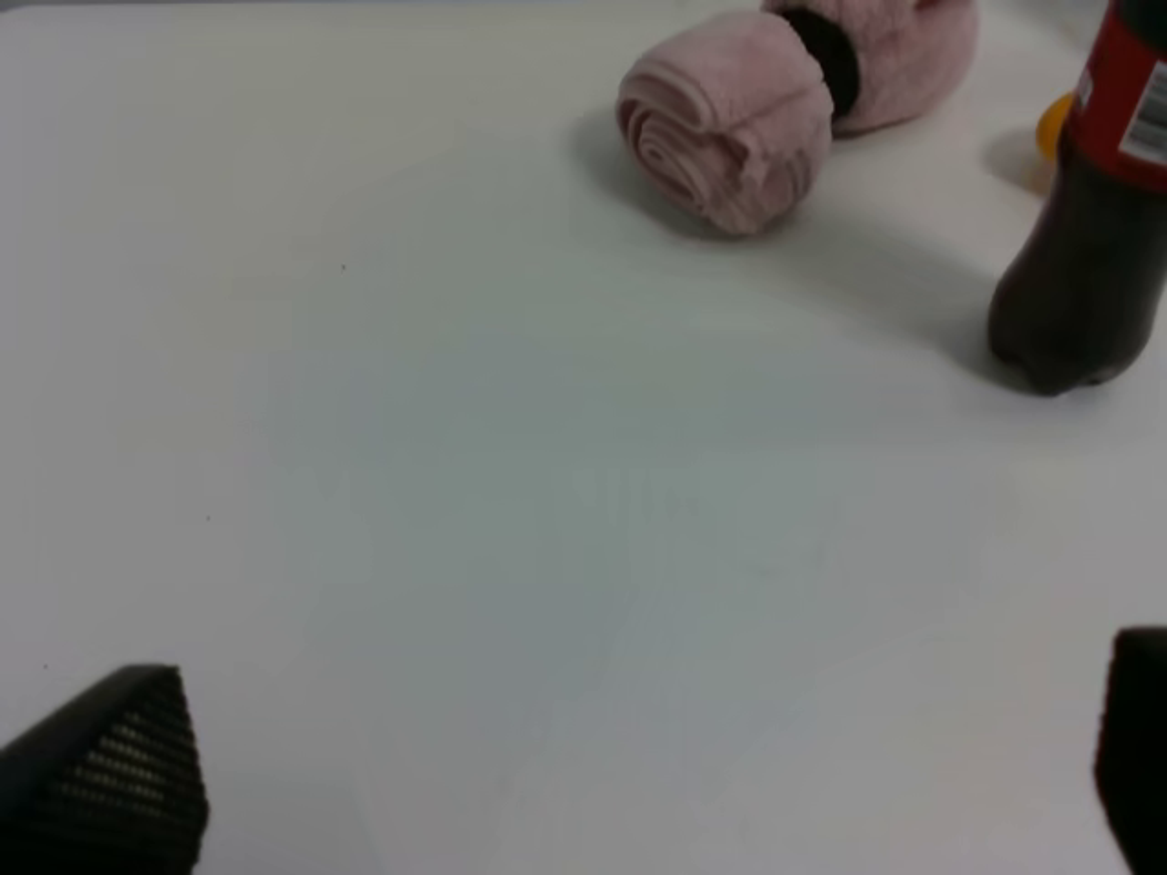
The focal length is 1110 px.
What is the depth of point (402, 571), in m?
0.407
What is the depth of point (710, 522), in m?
0.419
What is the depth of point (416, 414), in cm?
45.3
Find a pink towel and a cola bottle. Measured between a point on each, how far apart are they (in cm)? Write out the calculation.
Pink towel: pixel (722, 110), depth: about 45.8 cm
Cola bottle: pixel (1076, 301), depth: about 42.1 cm
Gap across the image: about 15.3 cm
Depth gap = 45.8 - 42.1 = 3.7 cm
Distance = sqrt(gap across the image^2 + depth gap^2) = sqrt(15.3^2 + 3.7^2) = 15.7 cm
